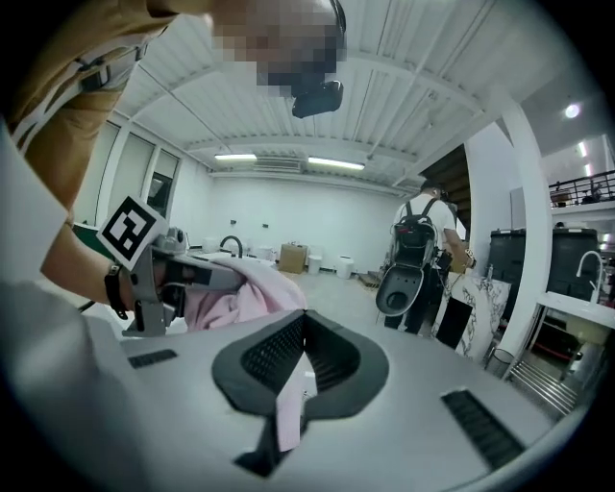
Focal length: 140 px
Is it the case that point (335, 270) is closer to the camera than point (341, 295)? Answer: no
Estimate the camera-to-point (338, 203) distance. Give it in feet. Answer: It's roughly 13.1 ft from the lens.
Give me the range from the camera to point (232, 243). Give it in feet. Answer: 11.8 ft or so.
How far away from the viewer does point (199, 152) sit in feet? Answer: The camera is 10.1 ft from point (199, 152).
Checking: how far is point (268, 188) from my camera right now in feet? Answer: Looks like 13.7 ft.
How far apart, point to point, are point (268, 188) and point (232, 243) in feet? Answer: Roughly 6.4 ft in a straight line.
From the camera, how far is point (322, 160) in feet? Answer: Roughly 9.0 ft from the viewpoint.
